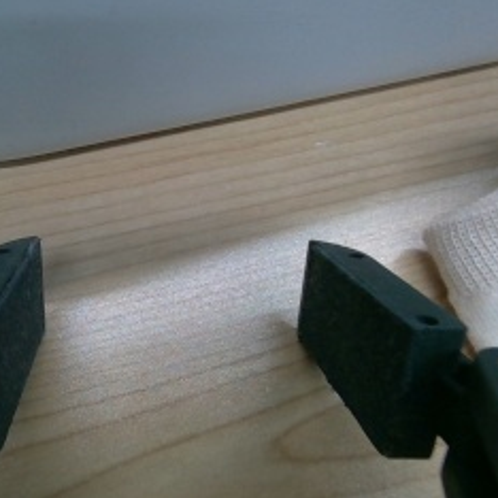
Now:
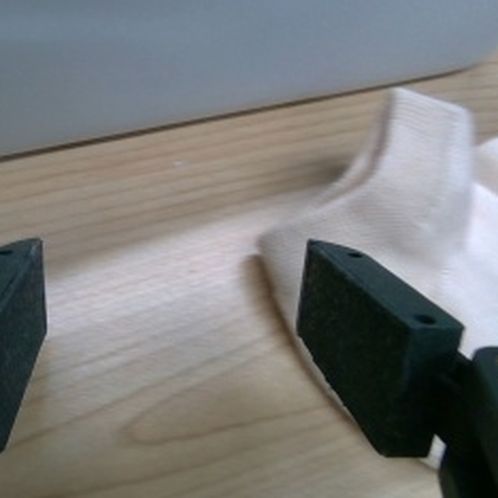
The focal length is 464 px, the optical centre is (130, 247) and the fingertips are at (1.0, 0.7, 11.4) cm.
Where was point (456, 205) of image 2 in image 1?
out of view
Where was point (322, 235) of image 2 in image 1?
out of view
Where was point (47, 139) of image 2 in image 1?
[170, 120]
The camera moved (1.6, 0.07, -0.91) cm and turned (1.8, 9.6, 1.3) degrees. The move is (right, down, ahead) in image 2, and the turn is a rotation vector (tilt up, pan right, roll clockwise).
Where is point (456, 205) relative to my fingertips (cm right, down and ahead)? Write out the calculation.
Match in image 1: out of view, so can't triangulate
Depth by eye: about 12.6 cm
Right of the camera: about 9.0 cm
Down from the camera: about -1.2 cm
Offset = (right, down, depth) - fingertips = (9.0, -1.2, 12.6) - (1.0, 0.7, 11.4) = (8.0, -1.9, 1.2) cm
Would the fingertips close on that exact spot? no
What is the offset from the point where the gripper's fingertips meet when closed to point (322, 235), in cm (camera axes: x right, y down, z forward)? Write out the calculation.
Match in image 1: out of view, so can't triangulate
Depth by eye: about 12.1 cm
Right of the camera = (x - centre x) * depth / focal length = (322 - 130) * 12.1 / 464 = 5.0 cm
Down from the camera = (y - centre y) * depth / focal length = (235 - 247) * 12.1 / 464 = -0.3 cm
Offset = (right, down, depth) - fingertips = (5.0, -0.3, 12.1) - (1.0, 0.7, 11.4) = (4.0, -1.0, 0.7) cm
Would the fingertips close on that exact spot? maybe
